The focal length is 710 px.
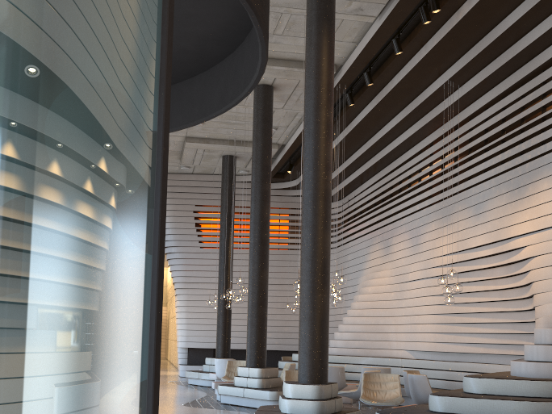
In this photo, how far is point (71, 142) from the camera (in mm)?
1824

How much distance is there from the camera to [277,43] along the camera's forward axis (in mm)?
12181

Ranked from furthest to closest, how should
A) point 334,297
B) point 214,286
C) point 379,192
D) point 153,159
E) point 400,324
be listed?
1. point 214,286
2. point 379,192
3. point 400,324
4. point 334,297
5. point 153,159

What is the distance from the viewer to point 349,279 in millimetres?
19251

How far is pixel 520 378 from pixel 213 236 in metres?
16.5

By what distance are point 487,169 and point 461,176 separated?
82cm

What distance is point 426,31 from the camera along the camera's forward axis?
11.2 metres

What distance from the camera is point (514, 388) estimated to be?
273 inches

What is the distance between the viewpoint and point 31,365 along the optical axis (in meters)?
1.67

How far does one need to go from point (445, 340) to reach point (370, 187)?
5.96 metres

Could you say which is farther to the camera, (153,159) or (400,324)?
(400,324)

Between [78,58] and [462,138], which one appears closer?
[78,58]

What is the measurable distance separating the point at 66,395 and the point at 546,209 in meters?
9.33

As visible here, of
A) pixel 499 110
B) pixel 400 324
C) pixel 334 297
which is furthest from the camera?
pixel 400 324

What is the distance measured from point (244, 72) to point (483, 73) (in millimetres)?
8784

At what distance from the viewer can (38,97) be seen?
1781 mm

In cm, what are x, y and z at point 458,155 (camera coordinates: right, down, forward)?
(335, -93, 1326)

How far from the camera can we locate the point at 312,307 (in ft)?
28.3

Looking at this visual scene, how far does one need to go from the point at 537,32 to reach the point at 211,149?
992 cm

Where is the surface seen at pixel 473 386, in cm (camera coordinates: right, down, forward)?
(202, 183, 714)

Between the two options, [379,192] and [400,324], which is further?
[379,192]

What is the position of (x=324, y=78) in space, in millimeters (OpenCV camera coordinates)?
(600, -1595, 9155)

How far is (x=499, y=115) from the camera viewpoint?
38.6 ft
